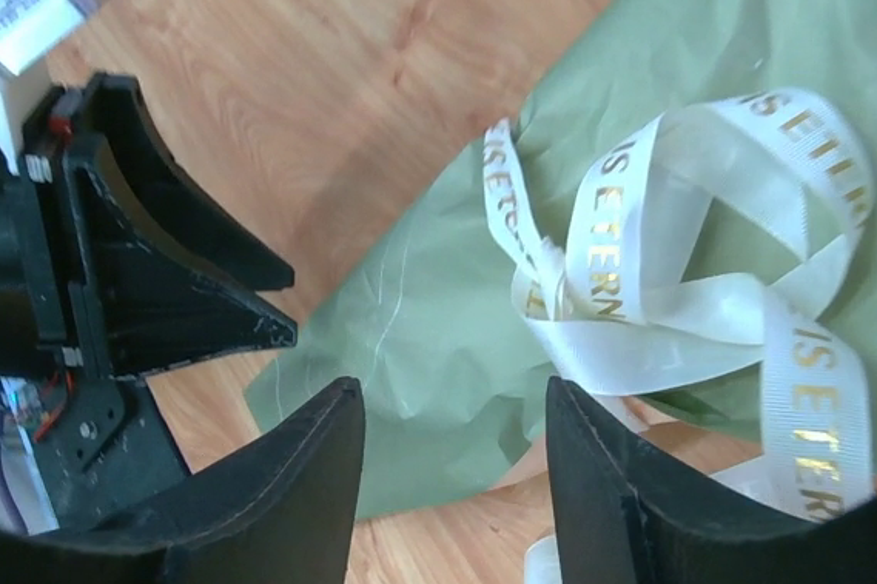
(1) How far does the hand need to go straight ahead to be even with the cream ribbon?
Solution: 5.6cm.
(2) The cream ribbon, left of the hand or right of it?
Solution: Right.
